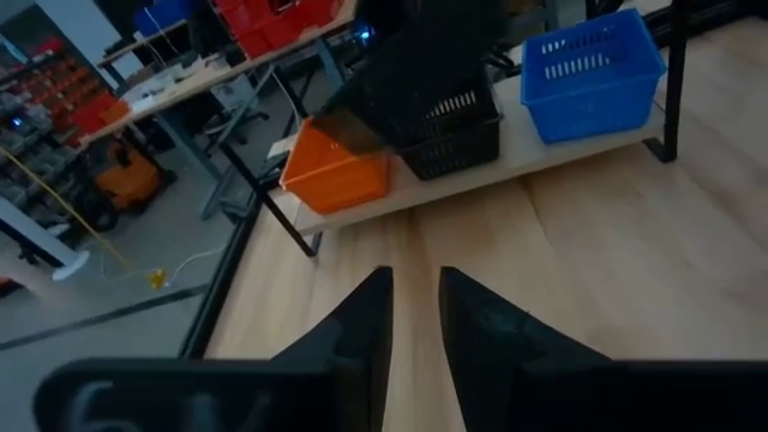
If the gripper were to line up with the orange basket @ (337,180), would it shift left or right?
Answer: left
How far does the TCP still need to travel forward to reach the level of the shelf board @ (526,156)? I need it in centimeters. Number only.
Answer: 29.8
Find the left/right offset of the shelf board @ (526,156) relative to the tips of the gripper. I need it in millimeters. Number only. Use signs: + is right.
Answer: 131
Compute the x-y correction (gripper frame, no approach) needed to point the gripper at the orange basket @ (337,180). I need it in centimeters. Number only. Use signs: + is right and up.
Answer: -6.4, -4.9
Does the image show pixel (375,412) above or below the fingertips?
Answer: below
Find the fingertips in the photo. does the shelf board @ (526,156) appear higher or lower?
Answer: higher
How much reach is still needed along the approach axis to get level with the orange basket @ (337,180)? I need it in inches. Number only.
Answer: 12.3
